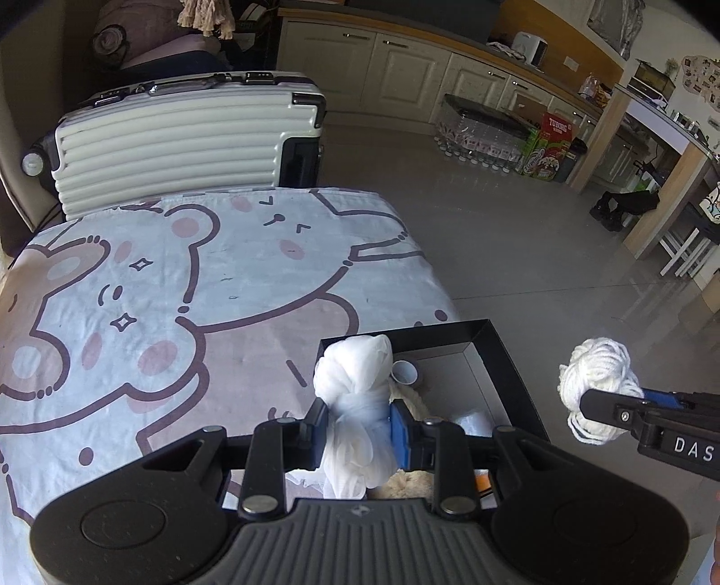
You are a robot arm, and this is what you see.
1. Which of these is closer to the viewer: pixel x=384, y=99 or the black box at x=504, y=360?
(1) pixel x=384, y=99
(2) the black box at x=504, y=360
(2) the black box at x=504, y=360
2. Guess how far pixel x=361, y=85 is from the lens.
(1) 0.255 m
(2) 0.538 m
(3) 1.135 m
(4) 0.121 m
(3) 1.135 m
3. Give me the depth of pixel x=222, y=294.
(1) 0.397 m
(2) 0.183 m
(1) 0.397 m
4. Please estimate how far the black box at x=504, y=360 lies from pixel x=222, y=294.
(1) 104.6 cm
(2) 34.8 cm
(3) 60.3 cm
(2) 34.8 cm
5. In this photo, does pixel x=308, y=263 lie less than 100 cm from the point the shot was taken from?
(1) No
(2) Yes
(2) Yes
